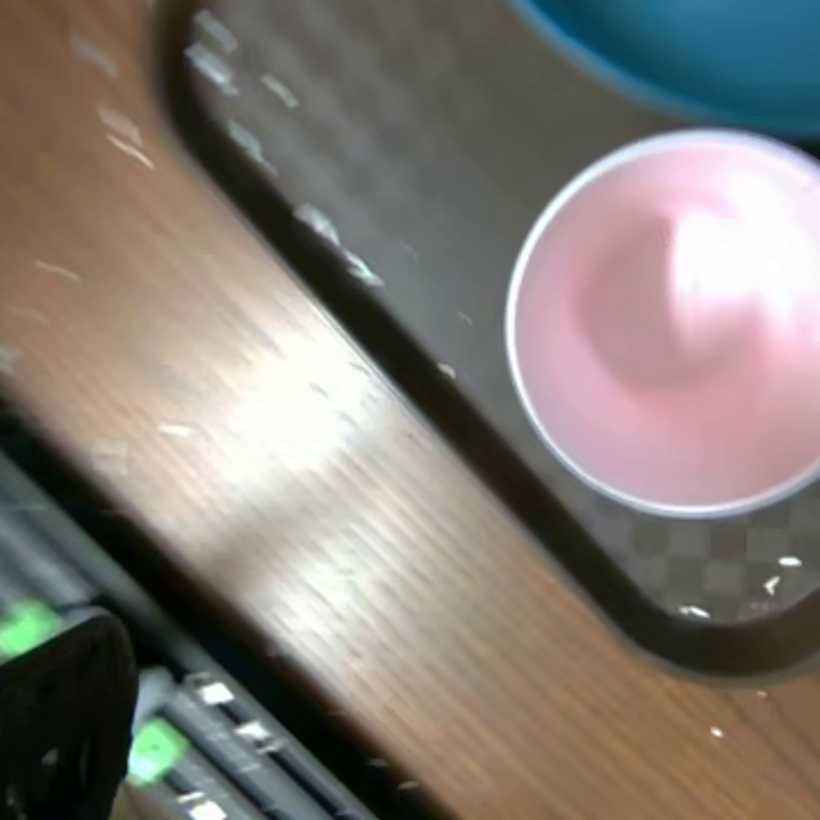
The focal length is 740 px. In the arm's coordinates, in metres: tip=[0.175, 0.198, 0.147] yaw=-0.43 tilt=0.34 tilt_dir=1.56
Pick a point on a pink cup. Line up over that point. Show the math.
Pink cup: pixel (702, 299)
Where the gripper would land: (554, 459)
Error right in the image ~ 0.045 m
Error up in the image ~ 0.053 m
Image right, in the arm's axes = (cos(yaw), sin(yaw)) = (cos(-0.43), sin(-0.43)) = (0.909, -0.417)
Image up, in the arm's axes = (-sin(yaw), cos(yaw)) = (0.417, 0.909)
Move = error right * image right + error up * image up = 0.045 * (0.909, -0.417) + 0.053 * (0.417, 0.909) = (0.063, 0.029) m
Goal = tip + move = (0.175, 0.198) + (0.063, 0.029) = (0.238, 0.227) m
Length of the move = sqrt(0.063**2 + 0.029**2) = 0.069 m
Lined up before moving (within 0.02 m)? 0.069 >= 0.02, so no
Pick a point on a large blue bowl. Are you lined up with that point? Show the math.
Large blue bowl: pixel (789, 67)
Where the gripper would land: (554, 459)
Error right in the image ~ 0.066 m
Error up in the image ~ 0.119 m
Image right, in the arm's axes = (cos(yaw), sin(yaw)) = (cos(-0.43), sin(-0.43)) = (0.909, -0.417)
Image up, in the arm's axes = (-sin(yaw), cos(yaw)) = (0.417, 0.909)
Move = error right * image right + error up * image up = 0.066 * (0.909, -0.417) + 0.119 * (0.417, 0.909) = (0.110, 0.081) m
Goal = tip + move = (0.175, 0.198) + (0.110, 0.081) = (0.285, 0.279) m
Length of the move = sqrt(0.110**2 + 0.081**2) = 0.137 m
Lined up (within 0.02 m)? 0.137 >= 0.02, so no
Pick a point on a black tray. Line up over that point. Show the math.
Black tray: pixel (392, 124)
Where the gripper would land: (554, 459)
Error right in the image ~ -0.053 m
Error up in the image ~ 0.108 m
Image right, in the arm's axes = (cos(yaw), sin(yaw)) = (cos(-0.43), sin(-0.43)) = (0.909, -0.417)
Image up, in the arm's axes = (-sin(yaw), cos(yaw)) = (0.417, 0.909)
Move = error right * image right + error up * image up = -0.053 * (0.909, -0.417) + 0.108 * (0.417, 0.909) = (-0.003, 0.120) m
Goal = tip + move = (0.175, 0.198) + (-0.003, 0.120) = (0.172, 0.318) m
Length of the move = sqrt((-0.003)**2 + 0.120**2) = 0.120 m
Lined up before moving (within 0.02 m)? 0.120 >= 0.02, so no
